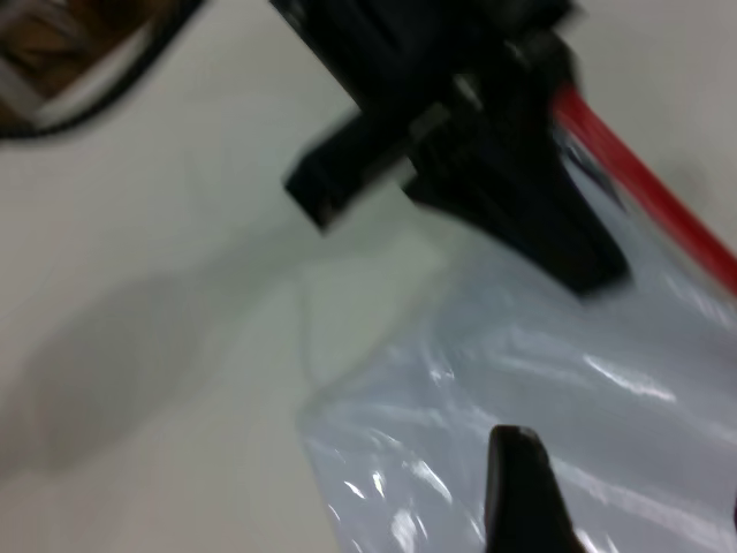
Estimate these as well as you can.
(1) Please compute the straight-line distance between pixel [290, 300] and pixel [571, 309]. In centimetres, please.
Solution: Approximately 16.3 cm
(2) Please compute the straight-line distance between pixel [548, 297] and pixel [99, 82]. In centimetres, please.
Solution: Approximately 46.7 cm
(3) Please compute the straight-line distance between pixel [713, 212] and pixel [584, 411]. In centimetres, please.
Solution: Approximately 11.7 cm
(4) I want to know how far pixel [571, 309] is from the camera. In centimetres, please.
Solution: Approximately 33.9 cm
(5) which one is more distant pixel [713, 212] or pixel [99, 82]
Solution: Pixel [99, 82]
